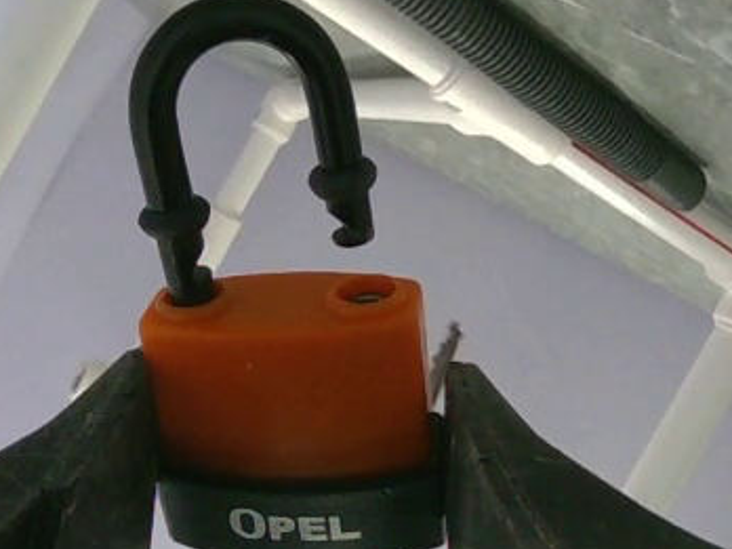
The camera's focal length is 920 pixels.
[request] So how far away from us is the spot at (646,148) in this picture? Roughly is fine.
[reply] 40 cm.
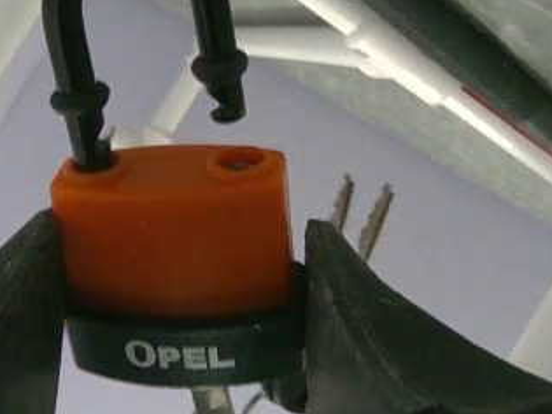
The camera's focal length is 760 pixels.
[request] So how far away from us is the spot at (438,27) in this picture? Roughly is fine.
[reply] 37 cm.
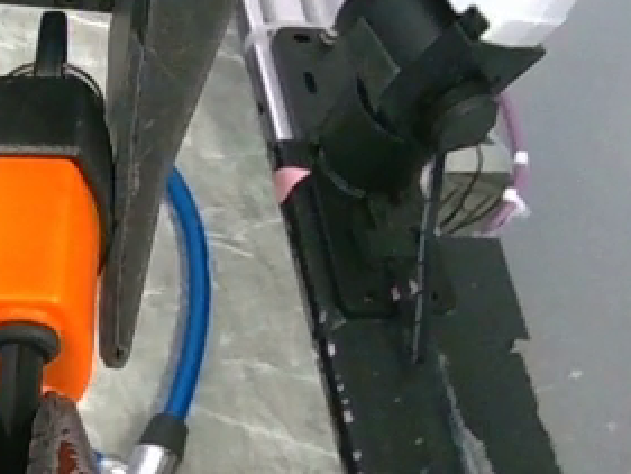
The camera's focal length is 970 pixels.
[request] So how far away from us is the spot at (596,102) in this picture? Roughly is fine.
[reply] 72 cm.
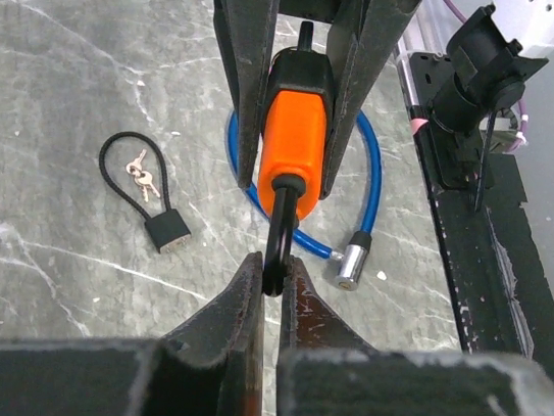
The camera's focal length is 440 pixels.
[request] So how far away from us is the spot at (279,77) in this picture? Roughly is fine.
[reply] 14 cm.
